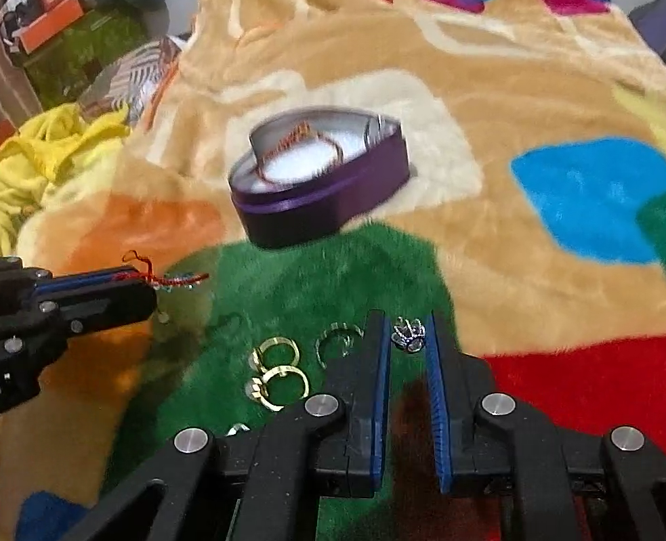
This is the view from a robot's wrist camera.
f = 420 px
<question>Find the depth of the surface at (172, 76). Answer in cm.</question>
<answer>Around 62.7cm</answer>
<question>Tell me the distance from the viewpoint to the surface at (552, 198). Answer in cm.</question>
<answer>Around 19.0cm</answer>
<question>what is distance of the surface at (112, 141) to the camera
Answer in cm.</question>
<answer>Around 57.9cm</answer>
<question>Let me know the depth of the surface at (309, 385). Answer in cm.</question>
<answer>Around 16.1cm</answer>
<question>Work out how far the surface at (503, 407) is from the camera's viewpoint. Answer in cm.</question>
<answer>Around 7.6cm</answer>
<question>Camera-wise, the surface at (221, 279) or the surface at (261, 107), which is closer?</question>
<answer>The surface at (221, 279)</answer>
